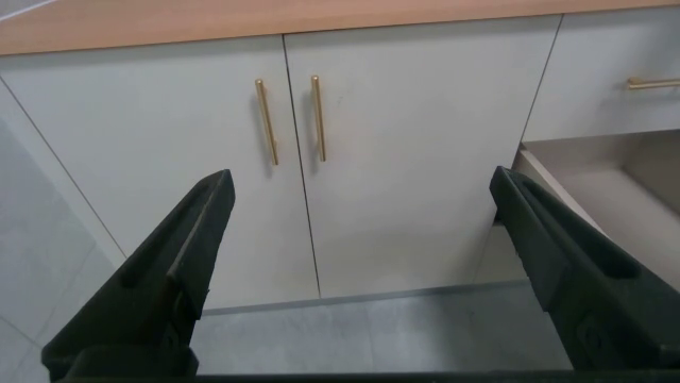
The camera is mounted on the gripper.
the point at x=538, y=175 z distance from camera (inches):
24
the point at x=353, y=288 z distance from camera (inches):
35
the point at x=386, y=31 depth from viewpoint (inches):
19
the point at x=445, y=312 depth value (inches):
38
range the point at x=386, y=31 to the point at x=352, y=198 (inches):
12
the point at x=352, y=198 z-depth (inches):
27
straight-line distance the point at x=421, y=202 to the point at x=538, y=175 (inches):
8
